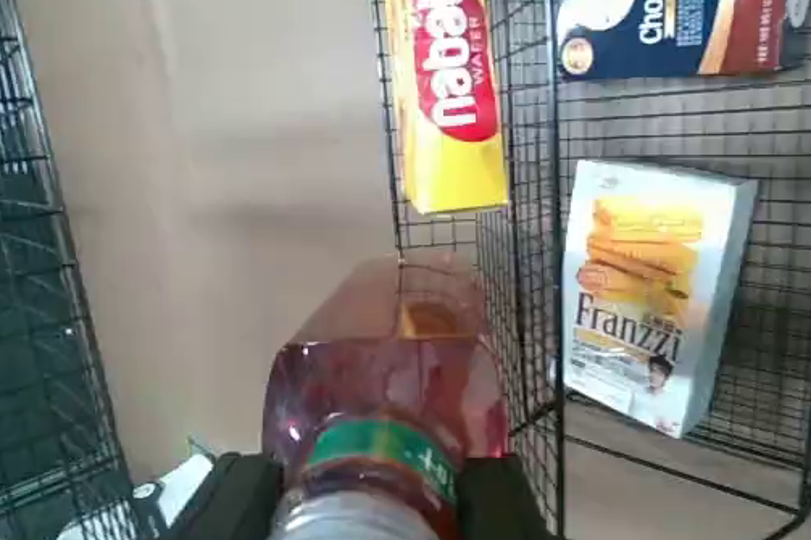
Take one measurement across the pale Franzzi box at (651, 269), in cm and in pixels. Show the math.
Actual span ≈ 15.7 cm
Opposite edges: (627, 415), (668, 168)
Span in pixels = √((668 - 627)² + (415 - 168)²) = 250 px
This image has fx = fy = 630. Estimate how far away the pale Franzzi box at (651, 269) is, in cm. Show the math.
Distance from the camera = focal length · actual span / span in pixels = 630 · 15.7 / 250 = 39.6 cm
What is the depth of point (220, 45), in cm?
74.6
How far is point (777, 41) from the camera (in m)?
0.29
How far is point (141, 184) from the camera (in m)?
1.02
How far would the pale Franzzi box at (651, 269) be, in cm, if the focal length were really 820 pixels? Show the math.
Distance from the camera = focal length · actual span / span in pixels = 820 · 15.7 / 250 = 51.5 cm
